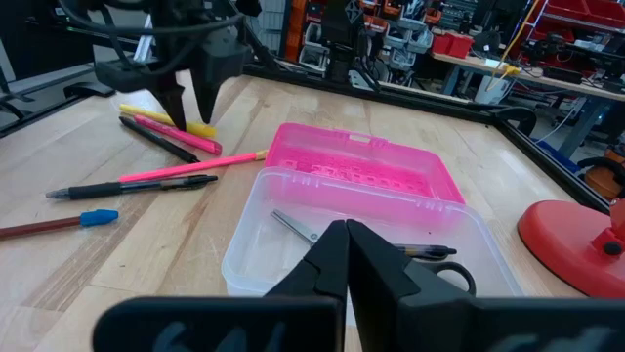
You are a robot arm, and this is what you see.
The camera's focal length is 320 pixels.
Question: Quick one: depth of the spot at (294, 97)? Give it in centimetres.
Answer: about 59.5 centimetres

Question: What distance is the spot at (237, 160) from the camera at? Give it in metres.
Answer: about 0.362 metres

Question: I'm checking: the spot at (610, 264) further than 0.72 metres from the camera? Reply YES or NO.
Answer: NO

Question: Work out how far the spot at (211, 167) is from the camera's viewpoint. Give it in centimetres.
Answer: about 34.6 centimetres

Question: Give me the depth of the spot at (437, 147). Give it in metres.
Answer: about 0.522 metres

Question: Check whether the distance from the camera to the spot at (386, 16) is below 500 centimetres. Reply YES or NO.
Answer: YES

